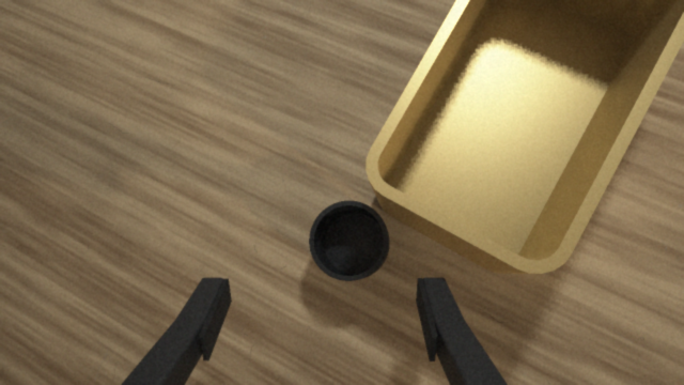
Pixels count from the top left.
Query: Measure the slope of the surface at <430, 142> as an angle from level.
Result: 0 degrees
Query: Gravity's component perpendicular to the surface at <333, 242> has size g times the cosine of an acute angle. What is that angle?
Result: 0 degrees
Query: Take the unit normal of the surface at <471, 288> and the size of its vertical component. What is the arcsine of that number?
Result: 90 degrees
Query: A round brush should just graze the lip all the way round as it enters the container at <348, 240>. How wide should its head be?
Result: 1.2 inches
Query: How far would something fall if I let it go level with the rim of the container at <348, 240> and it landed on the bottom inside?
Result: 0.9 inches
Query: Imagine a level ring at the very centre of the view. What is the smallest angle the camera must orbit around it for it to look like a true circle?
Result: 14 degrees
